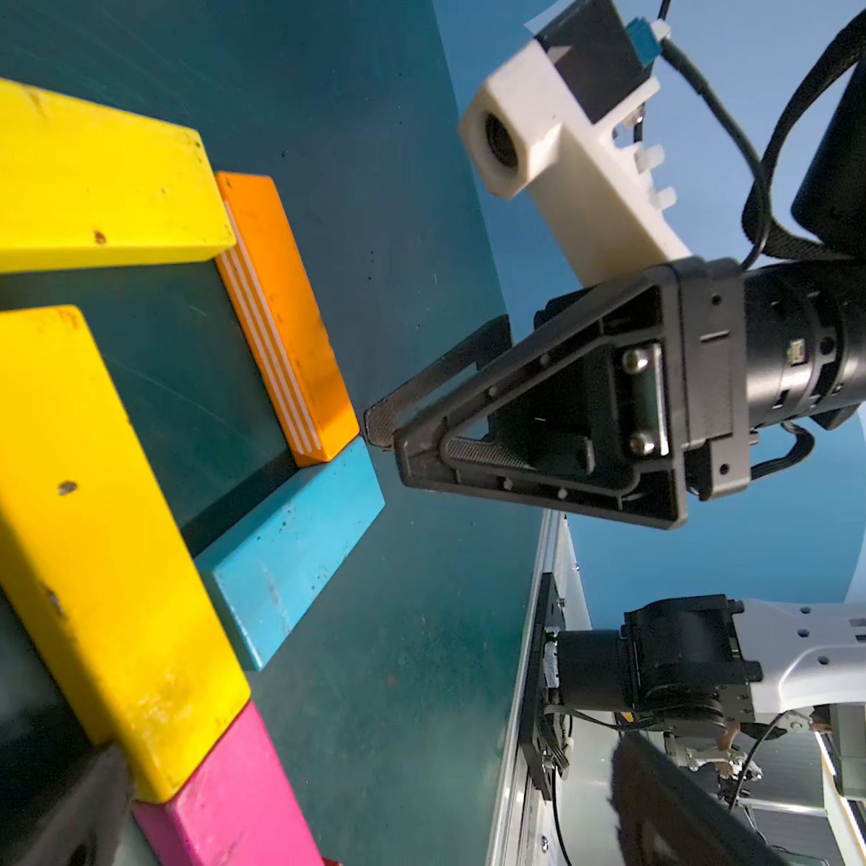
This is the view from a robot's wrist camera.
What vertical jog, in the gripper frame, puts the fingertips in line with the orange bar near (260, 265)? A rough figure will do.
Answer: Up by 3in.
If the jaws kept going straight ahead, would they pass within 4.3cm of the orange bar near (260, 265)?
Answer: No.
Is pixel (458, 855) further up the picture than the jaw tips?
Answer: No.
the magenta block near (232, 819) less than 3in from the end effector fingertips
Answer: Yes.
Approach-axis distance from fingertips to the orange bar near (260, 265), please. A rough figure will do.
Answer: Approx. 4in.
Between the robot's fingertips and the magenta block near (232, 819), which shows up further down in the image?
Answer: The magenta block near (232, 819).
